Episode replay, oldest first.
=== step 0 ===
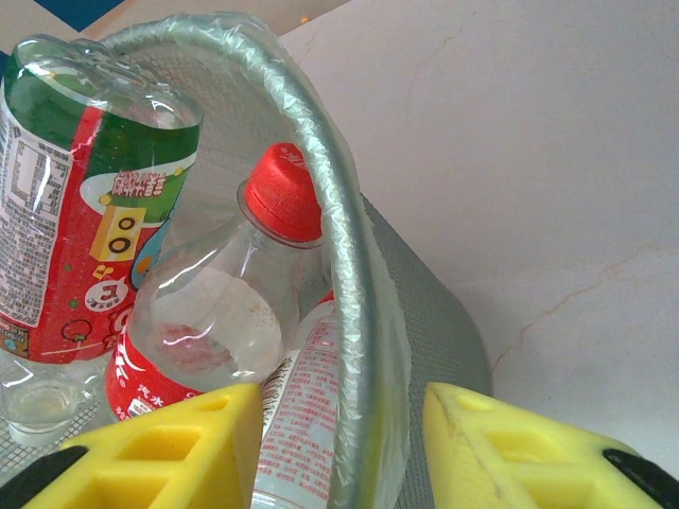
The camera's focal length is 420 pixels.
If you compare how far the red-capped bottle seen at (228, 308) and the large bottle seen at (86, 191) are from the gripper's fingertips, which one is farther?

The large bottle

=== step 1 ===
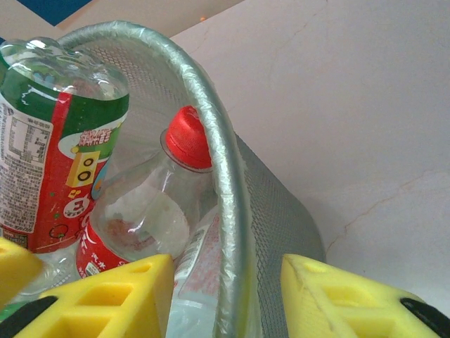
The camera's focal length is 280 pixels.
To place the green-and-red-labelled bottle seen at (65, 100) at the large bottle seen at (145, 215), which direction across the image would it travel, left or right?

Right

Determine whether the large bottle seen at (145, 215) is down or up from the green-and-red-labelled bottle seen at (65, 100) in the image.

Down

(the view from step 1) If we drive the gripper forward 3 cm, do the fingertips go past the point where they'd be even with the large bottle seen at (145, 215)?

Nope

